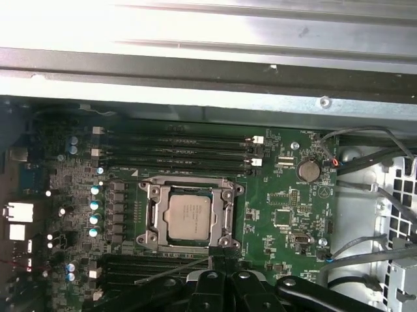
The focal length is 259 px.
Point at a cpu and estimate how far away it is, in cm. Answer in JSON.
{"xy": [188, 217], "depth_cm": 25.0}
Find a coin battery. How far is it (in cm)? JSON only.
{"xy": [308, 169], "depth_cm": 25.2}
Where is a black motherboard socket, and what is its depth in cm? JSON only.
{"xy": [152, 219], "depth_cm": 25.3}
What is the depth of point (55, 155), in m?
0.255
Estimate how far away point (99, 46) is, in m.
0.276
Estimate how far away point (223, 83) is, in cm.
10.5
